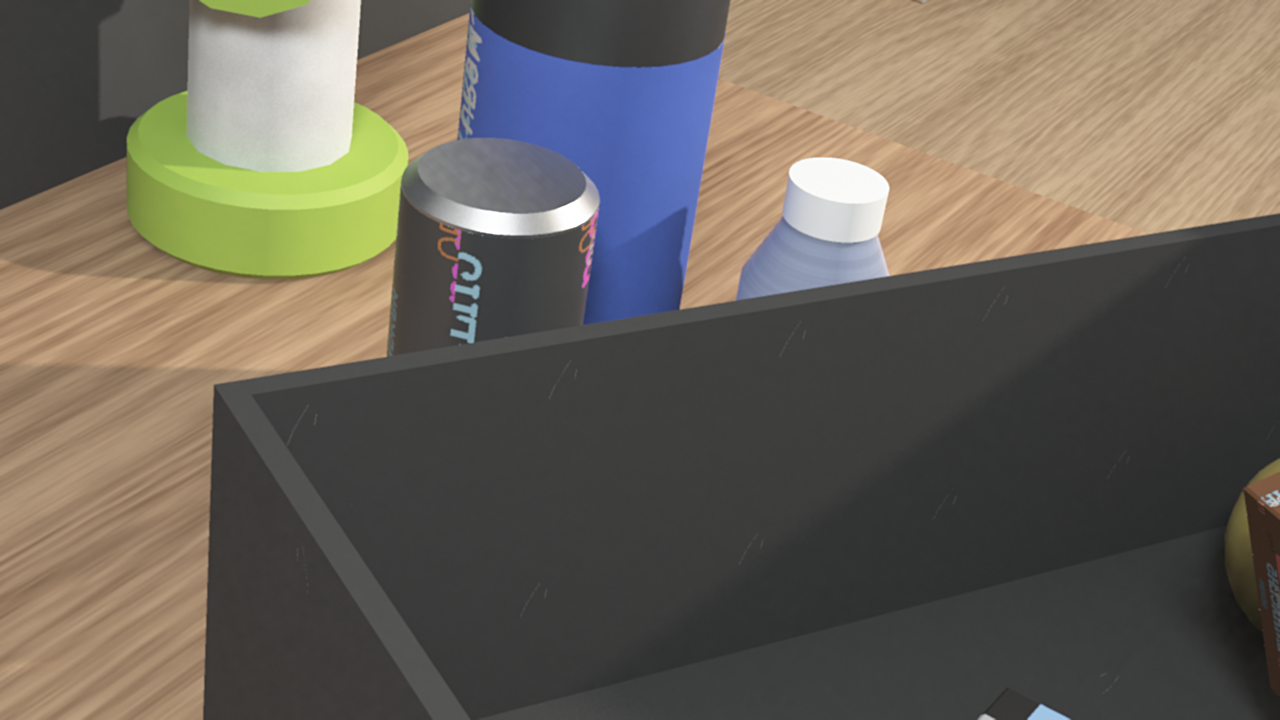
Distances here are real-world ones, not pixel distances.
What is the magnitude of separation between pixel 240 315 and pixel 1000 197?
0.35m

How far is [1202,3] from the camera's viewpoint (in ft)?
12.32

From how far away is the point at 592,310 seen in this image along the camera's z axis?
61.6 cm

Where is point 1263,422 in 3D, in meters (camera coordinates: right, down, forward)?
(0.203, 0.020, 0.666)

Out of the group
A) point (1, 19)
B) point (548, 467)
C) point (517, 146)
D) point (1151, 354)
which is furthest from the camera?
point (1, 19)

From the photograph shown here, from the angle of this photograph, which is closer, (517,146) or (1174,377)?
(517,146)

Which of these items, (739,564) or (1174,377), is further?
(1174,377)

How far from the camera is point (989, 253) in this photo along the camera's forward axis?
2.777 ft

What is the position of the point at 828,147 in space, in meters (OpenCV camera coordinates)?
(0.084, -0.095, 0.917)

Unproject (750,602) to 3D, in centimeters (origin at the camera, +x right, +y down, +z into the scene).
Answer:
(3.2, 6.9, 58.5)

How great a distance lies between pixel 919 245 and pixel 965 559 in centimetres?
24.5

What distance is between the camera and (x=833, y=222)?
1.967 ft

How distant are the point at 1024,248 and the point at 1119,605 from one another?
0.25 metres

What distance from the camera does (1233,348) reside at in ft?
2.09

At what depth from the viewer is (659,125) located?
590 millimetres

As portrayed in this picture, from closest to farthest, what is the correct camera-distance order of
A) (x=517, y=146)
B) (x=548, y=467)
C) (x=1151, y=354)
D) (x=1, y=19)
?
1. (x=548, y=467)
2. (x=517, y=146)
3. (x=1151, y=354)
4. (x=1, y=19)

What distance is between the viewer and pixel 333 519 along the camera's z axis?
42.5 cm

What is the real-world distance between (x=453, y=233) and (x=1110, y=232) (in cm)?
43.5

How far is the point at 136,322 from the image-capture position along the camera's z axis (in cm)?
71.0

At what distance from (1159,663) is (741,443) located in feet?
0.53

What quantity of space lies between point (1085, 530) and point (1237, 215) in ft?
8.00

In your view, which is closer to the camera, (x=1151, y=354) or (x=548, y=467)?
(x=548, y=467)

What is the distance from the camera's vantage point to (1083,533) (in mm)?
648
